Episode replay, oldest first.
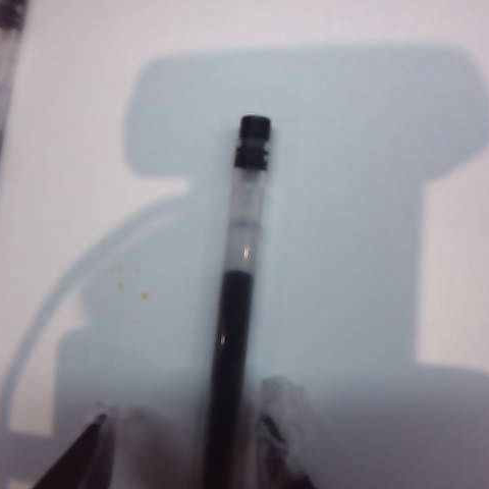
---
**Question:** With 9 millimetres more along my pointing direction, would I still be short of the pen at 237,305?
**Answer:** Yep

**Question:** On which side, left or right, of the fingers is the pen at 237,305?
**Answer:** Right

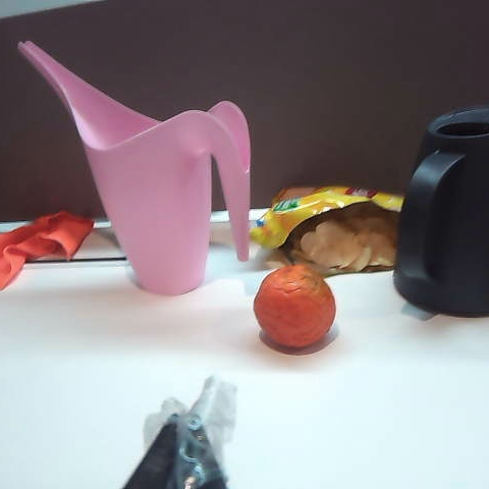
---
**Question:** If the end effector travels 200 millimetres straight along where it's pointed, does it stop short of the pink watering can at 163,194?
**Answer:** Yep

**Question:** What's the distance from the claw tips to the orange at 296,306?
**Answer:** About 309 millimetres

